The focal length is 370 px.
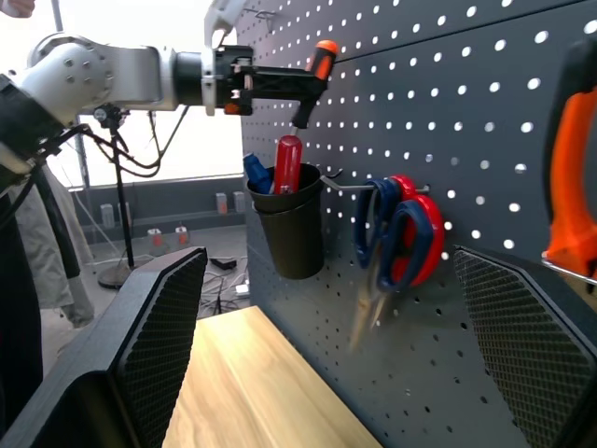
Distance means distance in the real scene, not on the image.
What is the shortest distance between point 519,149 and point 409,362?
20.5cm

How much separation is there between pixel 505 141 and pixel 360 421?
0.348 metres

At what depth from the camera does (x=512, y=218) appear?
218 millimetres

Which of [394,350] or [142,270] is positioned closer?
[142,270]

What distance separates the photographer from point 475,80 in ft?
0.744

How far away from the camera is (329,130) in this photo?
38.6 centimetres

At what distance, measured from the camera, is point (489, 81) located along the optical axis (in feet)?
0.718

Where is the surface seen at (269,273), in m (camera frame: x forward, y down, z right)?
(0.632, 0.086, -0.042)

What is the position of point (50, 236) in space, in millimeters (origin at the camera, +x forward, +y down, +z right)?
(1271, 45, -848)

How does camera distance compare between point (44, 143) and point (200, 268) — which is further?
point (44, 143)

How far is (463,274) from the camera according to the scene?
0.101 m

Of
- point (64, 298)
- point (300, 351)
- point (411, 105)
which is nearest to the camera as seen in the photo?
point (411, 105)

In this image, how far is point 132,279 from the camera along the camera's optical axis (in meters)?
0.078

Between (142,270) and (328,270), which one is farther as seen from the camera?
(328,270)

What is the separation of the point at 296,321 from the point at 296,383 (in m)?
0.095

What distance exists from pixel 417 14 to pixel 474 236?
0.533ft

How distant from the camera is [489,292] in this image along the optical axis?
0.286 ft

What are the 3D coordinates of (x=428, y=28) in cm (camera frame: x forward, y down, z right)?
(25.3, -13.5, 9.3)

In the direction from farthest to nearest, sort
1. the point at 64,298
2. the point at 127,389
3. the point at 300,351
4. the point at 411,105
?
1. the point at 64,298
2. the point at 300,351
3. the point at 411,105
4. the point at 127,389

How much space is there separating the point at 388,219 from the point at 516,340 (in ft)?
0.650

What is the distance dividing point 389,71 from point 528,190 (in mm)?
146

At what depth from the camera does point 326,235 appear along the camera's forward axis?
0.425 meters

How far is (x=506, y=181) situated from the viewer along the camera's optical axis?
0.716 ft
